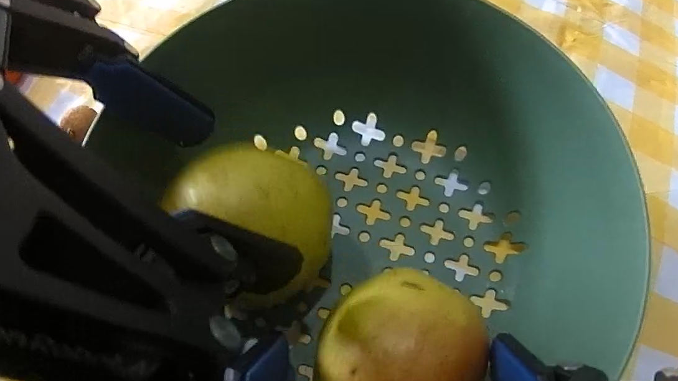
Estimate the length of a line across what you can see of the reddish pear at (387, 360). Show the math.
Physical size ≈ 5.1 cm
Endpoints: (317, 351), (485, 374)
Size in the image = √((485 - 317)² + (374 - 351)²) = 170 px
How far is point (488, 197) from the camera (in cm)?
22.2
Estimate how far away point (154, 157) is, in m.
0.169
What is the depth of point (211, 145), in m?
0.199
